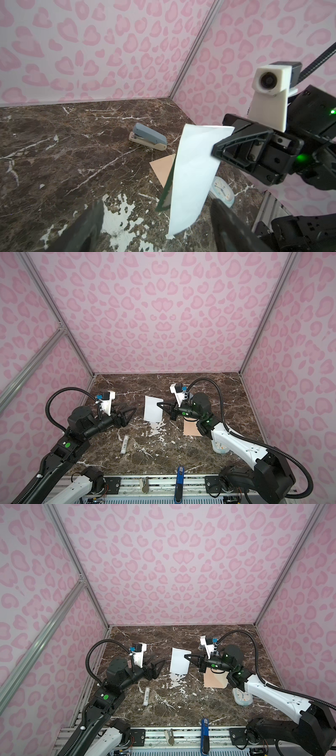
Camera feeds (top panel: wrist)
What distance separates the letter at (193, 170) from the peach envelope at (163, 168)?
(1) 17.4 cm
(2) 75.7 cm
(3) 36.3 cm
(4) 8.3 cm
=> 3
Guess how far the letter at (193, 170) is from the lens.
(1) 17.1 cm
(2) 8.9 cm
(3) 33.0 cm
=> 1
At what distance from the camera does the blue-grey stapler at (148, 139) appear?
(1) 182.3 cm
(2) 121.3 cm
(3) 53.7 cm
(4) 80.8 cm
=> 3
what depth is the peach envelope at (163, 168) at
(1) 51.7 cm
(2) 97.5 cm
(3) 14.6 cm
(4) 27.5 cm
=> 1
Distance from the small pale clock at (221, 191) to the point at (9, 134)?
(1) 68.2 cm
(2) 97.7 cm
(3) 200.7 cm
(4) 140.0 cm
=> 1
